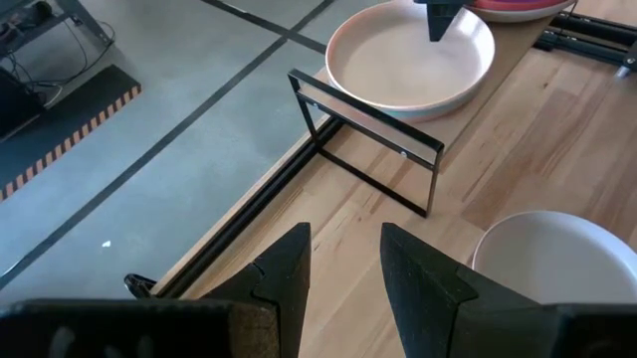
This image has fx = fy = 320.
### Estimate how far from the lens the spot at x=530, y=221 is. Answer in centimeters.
Estimated at 41.1cm.

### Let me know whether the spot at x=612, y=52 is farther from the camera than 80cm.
nope

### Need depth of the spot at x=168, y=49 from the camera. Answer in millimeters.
2363mm or so.

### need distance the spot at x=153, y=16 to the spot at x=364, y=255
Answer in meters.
3.022m

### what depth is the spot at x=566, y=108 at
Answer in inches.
Roughly 19.6in.

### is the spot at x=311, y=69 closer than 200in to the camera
yep

